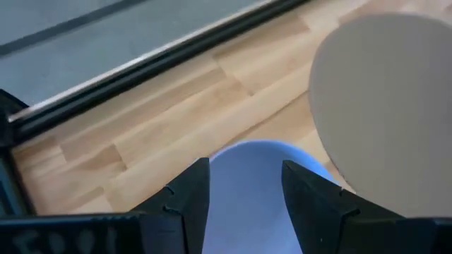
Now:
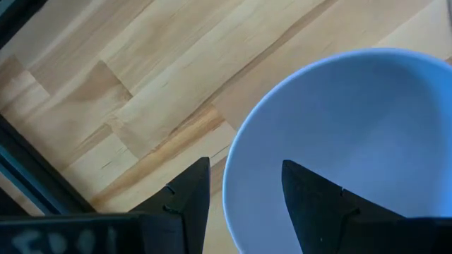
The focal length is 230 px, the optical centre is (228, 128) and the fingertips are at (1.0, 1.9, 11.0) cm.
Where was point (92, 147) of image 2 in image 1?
[82, 204]
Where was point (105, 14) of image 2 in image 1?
[125, 118]
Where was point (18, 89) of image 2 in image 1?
[44, 156]
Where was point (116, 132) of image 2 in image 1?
[106, 194]
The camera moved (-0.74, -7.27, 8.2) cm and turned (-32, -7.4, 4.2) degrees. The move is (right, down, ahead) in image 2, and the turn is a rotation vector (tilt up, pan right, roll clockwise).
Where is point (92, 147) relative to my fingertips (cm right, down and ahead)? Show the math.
In image 1: (82, 204)
Lens distortion: small
Corrected for the turn = (82, 204) rotated by (32, 7.4, -4.2) degrees = (126, 80)
Disparity in y = 80 - 147 = -67 px
Pixels from centre = 80 - 128 = -48 px
Depth = (focal length * move down - pixels from centre * move ahead) / disparity = (230 * (-7.27) - (-48) * 8.2) / (-67) = (-1672.1 - (-393.6)) / (-67) = -1278.5 / (-67) = 19.1 cm
Right of the camera = (x - centre x) * depth / focal length = (92 - 228) * 19.1 / 230 = -11.3 cm
Down from the camera = (y - centre y) * depth / focal length = (147 - 128) * 19.1 / 230 = 1.6 cm
From the fingertips = (right, down, depth) - fingertips = (-11.3, 1.6, 19.1) - (1.0, 1.9, 11.0) = (-12.3, -0.3, 8.1) cm
Would closing now pinch that exact spot? no
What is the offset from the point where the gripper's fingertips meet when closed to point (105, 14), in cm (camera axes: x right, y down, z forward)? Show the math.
In image 1: (125, 118)
Lens distortion: small
Corrected for the turn = (125, 118) rotated by (32, 7.4, -4.2) degrees = (138, -17)
Disparity in x = 138 - 105 = 33 px
Pixels from centre = 138 - 228 = -90 px
Depth = (focal length * move right - pixels from centre * move ahead) / disparity = (230 * (-0.74) - (-90) * 8.2) / 33 = (-170.2 - (-738)) / 33 = 567.8 / 33 = 17.2 cm
Right of the camera ~ -9.3 cm
Down from the camera ~ -8.7 cm
From the fingertips = (right, down, depth) - fingertips = (-9.3, -8.7, 17.2) - (1.0, 1.9, 11.0) = (-10.3, -10.6, 6.2) cm
Would closing now pinch that exact spot? no
